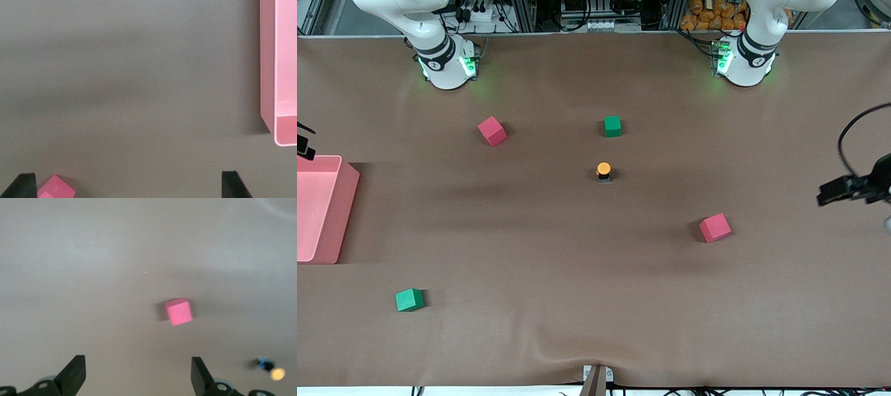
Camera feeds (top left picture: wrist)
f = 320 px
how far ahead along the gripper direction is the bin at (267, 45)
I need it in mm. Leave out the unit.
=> 387
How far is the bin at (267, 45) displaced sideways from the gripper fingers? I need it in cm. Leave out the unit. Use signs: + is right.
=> +21.8
